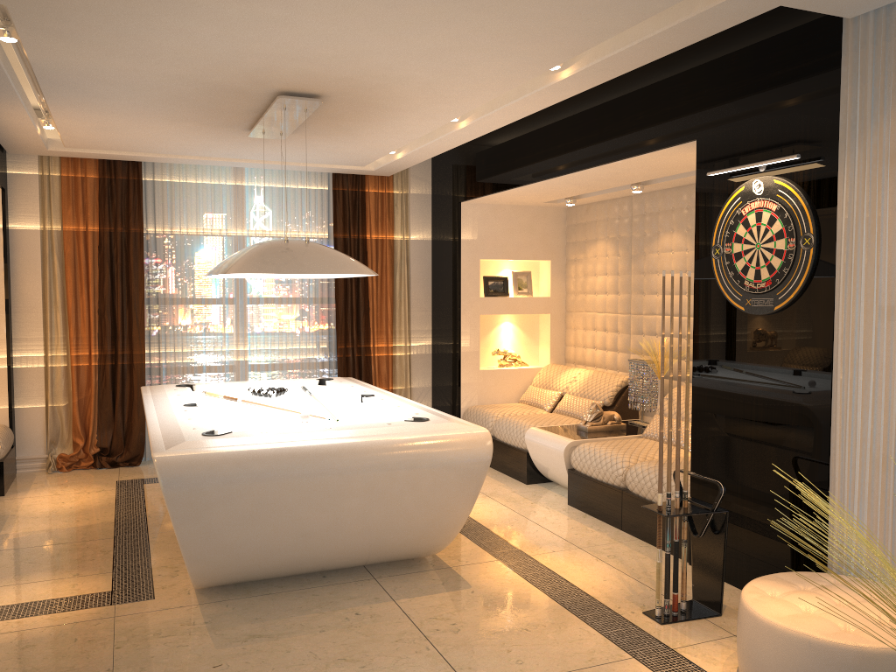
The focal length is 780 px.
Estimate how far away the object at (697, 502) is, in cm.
365.4
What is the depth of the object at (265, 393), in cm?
554.4
